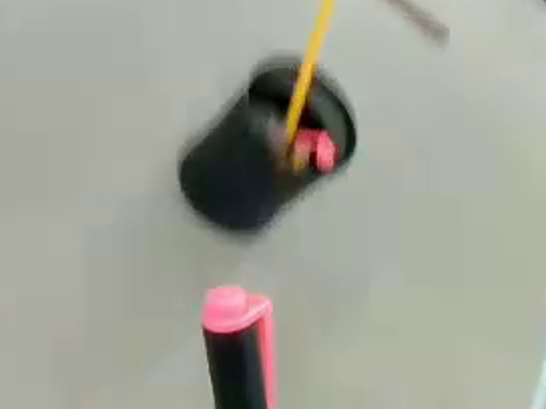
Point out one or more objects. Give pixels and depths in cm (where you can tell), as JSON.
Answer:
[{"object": "dark pen", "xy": [237, 379], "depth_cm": 13.3}, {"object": "yellow-orange pen", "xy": [310, 65], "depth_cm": 45.8}, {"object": "black mesh pen holder", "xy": [245, 159]}]

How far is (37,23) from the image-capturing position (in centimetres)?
49.6

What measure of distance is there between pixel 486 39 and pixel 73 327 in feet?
1.884

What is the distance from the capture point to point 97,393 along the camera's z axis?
1.374 ft

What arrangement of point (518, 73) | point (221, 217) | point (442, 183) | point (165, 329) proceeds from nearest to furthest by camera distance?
point (165, 329) < point (221, 217) < point (442, 183) < point (518, 73)

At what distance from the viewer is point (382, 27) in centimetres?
69.5

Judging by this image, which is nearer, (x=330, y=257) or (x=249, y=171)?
(x=249, y=171)

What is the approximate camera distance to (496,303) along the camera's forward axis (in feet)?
2.064

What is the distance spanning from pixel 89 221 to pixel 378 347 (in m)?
0.235

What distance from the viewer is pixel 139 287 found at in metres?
0.461

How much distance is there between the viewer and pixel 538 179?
2.416 feet

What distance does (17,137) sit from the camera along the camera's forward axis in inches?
17.94

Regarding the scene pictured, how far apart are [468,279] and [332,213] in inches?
5.83

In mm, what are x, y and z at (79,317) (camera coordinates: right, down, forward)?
(-119, 69, 432)

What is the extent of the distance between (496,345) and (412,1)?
0.365 m

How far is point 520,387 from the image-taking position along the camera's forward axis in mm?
605

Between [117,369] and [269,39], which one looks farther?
[269,39]

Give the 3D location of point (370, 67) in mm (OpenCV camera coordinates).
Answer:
(90, -127, 661)
